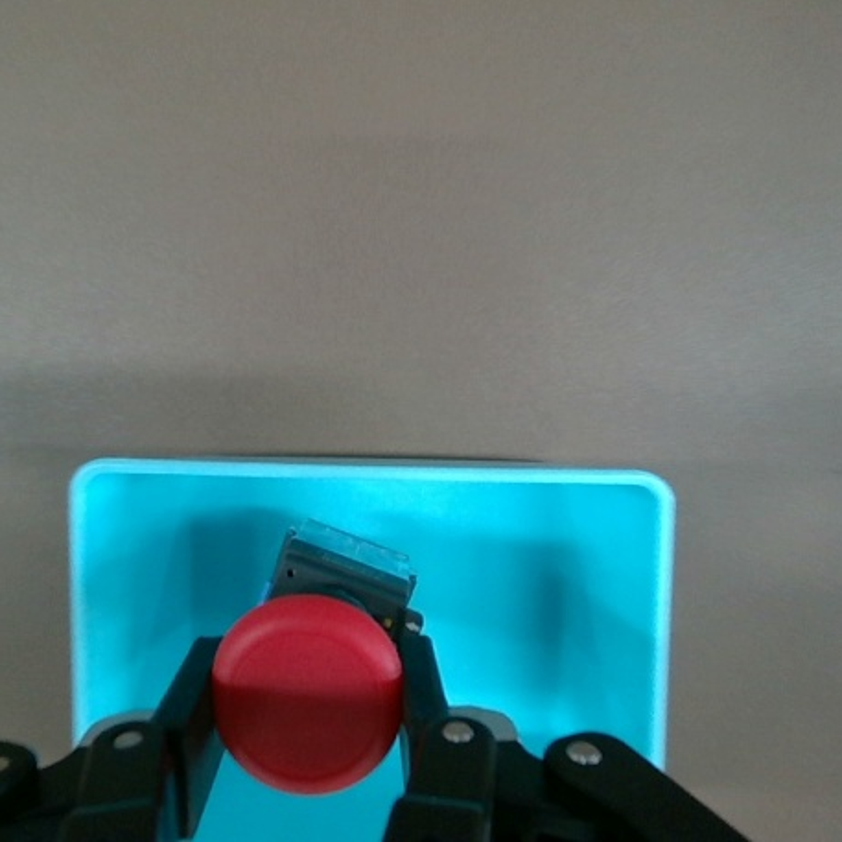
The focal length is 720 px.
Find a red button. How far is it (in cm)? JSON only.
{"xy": [304, 671], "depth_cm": 13.8}
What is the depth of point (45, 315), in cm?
24.5
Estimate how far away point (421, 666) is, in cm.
14.4
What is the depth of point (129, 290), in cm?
24.3
